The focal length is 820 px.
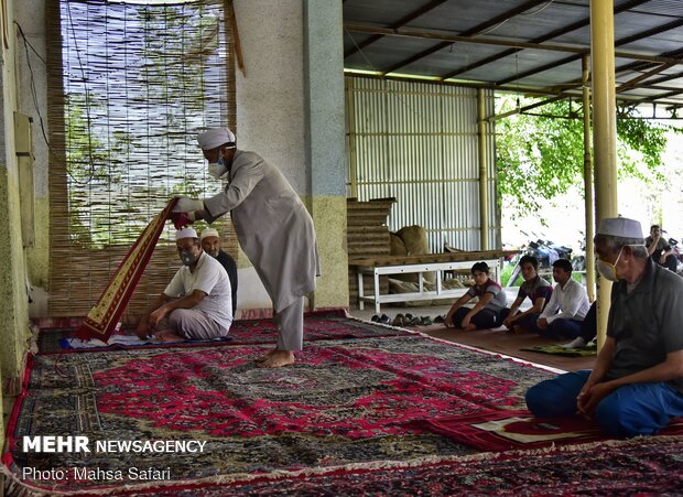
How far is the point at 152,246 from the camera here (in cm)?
520

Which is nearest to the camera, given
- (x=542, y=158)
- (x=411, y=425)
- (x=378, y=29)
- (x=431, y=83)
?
(x=411, y=425)

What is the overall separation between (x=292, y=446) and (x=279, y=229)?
93.4 inches

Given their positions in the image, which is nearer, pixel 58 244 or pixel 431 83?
pixel 58 244

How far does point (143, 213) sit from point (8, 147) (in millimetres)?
3771

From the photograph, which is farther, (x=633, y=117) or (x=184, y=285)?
(x=633, y=117)

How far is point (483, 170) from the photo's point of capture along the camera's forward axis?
1603cm

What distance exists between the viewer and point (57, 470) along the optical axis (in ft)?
9.52

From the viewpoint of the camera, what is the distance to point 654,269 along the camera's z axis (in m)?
3.33

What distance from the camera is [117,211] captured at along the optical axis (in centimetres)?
826

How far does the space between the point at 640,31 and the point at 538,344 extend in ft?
22.2

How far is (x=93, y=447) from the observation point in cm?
323

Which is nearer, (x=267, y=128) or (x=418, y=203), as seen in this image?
(x=267, y=128)

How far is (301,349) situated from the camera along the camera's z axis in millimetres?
5602

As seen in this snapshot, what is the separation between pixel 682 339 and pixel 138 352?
4.06m

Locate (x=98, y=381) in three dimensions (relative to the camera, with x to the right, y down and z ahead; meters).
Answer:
(-1.42, 0.78, 4.78)

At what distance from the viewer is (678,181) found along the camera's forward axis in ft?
75.2

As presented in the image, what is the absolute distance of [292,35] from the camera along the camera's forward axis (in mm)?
8914

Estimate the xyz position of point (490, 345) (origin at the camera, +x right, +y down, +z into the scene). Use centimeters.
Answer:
(127, 83, 695)

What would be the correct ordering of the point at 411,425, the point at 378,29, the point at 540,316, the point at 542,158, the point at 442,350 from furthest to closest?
the point at 542,158
the point at 378,29
the point at 540,316
the point at 442,350
the point at 411,425

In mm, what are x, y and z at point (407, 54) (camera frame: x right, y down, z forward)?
(1077, -3185, 13414)

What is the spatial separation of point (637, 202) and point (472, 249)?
27.4 feet

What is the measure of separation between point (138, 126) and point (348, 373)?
4.40 metres
